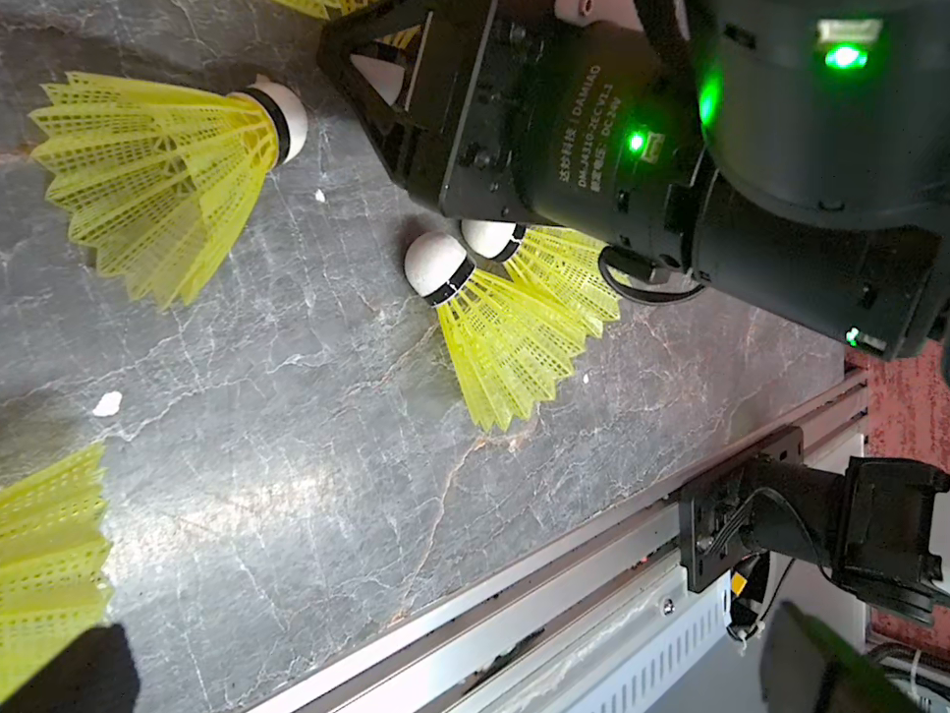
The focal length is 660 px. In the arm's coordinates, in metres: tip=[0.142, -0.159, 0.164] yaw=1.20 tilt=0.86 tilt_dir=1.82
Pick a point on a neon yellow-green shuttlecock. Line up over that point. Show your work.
Neon yellow-green shuttlecock: at (194, 178)
Going straight down, the gripper lands at: (109, 447)
Offset right in the picture ~ 0.006 m
Offset up in the picture ~ 0.074 m
Picture right, in the arm's axes = (cos(yaw), sin(yaw)) = (cos(1.20), sin(1.20)) = (0.362, 0.932)
Picture up, in the arm's axes = (-sin(yaw), cos(yaw)) = (-0.932, 0.362)
Move = offset right * picture right + offset up * picture up = 0.006 * (0.362, 0.932) + 0.074 * (-0.932, 0.362) = (-0.067, 0.032) m
New position = tip + move = (0.142, -0.159) + (-0.067, 0.032) = (0.075, -0.127) m
Distance to move = sqrt((-0.067)**2 + 0.032**2) = 0.074 m
Lined up before the move (within 0.02 m)? 0.074 >= 0.02, so no
